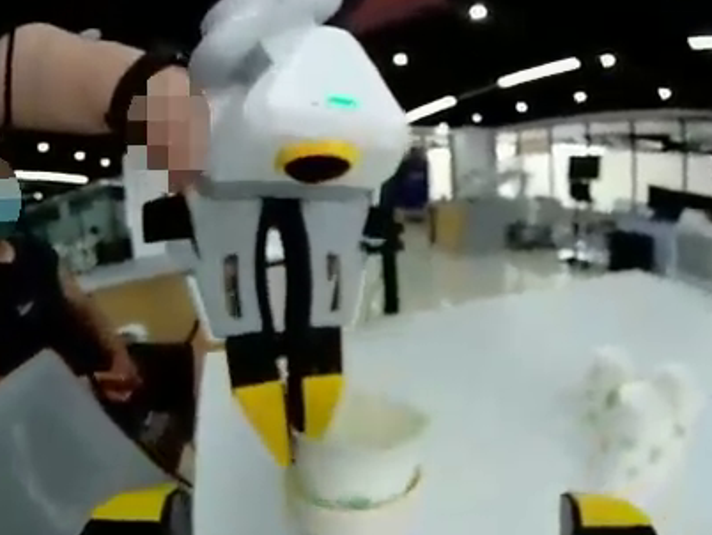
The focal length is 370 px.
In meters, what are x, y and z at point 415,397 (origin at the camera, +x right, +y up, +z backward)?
(0.068, -0.147, -0.407)

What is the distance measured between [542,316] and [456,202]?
4355 millimetres

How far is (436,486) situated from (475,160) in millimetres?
5433

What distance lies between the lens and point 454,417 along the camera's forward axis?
36.2cm

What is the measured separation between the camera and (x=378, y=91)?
0.383ft

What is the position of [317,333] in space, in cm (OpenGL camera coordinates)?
(-1.7, -3.0, -16.8)

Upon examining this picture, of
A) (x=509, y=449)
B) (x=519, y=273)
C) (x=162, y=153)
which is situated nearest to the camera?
(x=162, y=153)

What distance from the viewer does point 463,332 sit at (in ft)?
1.941

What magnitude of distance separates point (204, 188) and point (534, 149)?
18.391ft

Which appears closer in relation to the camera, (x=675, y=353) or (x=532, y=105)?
(x=675, y=353)

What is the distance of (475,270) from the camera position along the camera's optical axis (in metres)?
4.185

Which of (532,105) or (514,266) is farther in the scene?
(532,105)

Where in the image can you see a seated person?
(2,289)

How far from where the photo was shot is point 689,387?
0.722ft

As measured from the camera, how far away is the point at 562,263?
14.118 feet

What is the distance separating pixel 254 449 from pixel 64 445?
19.0cm

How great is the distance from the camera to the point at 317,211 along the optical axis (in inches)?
6.76

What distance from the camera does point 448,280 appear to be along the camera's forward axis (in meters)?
3.866
